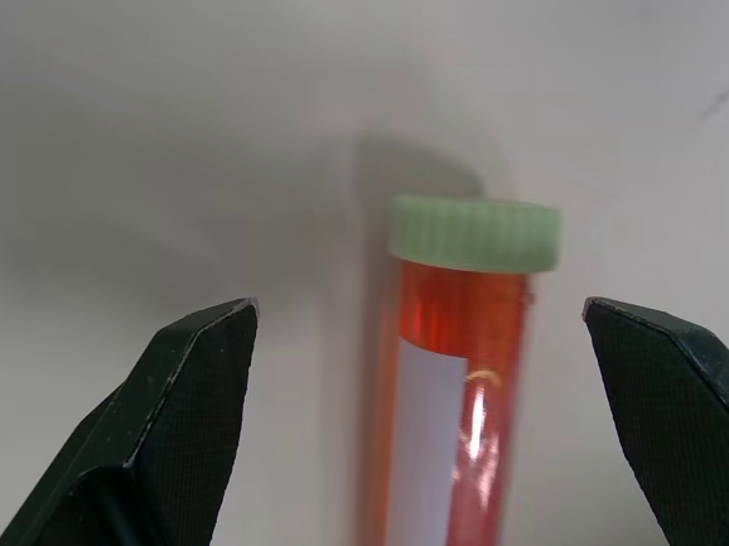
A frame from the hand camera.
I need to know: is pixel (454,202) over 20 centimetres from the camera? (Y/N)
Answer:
N
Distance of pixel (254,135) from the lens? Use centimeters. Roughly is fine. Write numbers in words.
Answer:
ten centimetres
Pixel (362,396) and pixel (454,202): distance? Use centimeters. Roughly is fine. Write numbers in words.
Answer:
five centimetres
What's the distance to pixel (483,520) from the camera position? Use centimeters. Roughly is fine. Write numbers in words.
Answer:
eleven centimetres
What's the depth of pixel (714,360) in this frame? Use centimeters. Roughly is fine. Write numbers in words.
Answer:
seven centimetres
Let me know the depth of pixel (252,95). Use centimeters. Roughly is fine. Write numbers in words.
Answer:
ten centimetres
